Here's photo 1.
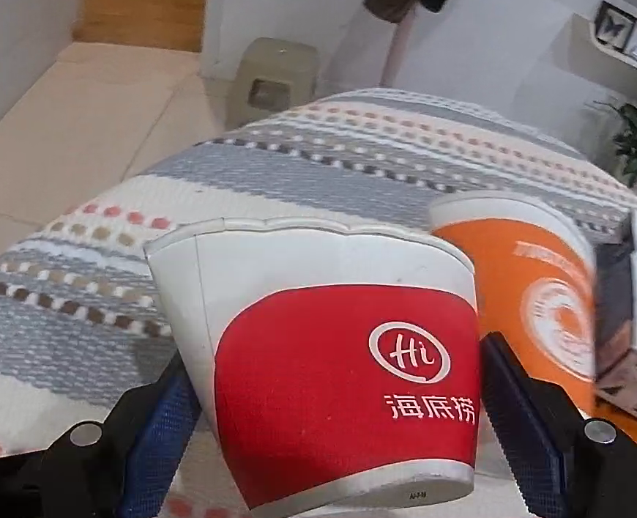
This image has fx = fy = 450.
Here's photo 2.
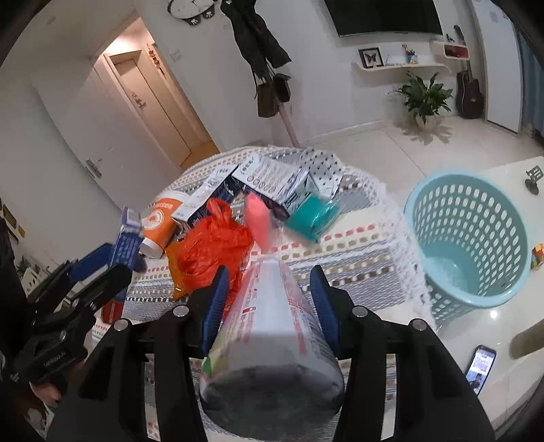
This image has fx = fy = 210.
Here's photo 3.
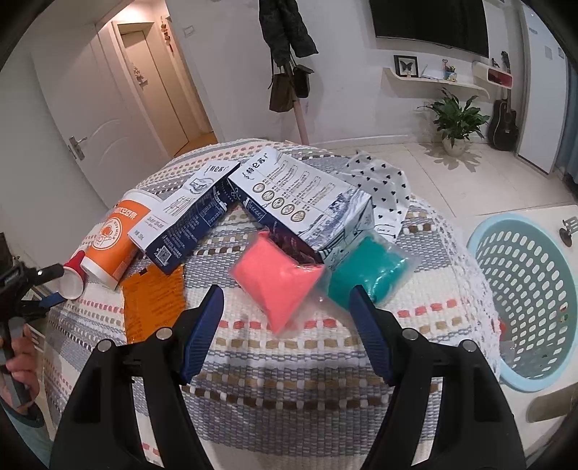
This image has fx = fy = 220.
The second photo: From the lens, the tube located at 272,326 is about 69mm away.
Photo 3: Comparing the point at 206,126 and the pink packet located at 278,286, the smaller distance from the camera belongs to the pink packet located at 278,286.
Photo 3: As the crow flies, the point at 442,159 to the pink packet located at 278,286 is 1788mm.
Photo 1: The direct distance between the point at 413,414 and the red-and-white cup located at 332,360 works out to 20mm.
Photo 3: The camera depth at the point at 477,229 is 226mm.
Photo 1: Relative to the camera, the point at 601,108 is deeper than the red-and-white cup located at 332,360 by 1527mm.
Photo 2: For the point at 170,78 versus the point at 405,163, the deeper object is the point at 170,78.
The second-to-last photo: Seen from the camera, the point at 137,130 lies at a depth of 1759mm.
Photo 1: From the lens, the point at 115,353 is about 167mm away.
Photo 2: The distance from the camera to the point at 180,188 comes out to 449mm.
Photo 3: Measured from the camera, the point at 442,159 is 1331mm away.
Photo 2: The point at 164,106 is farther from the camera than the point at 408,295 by 2431mm.
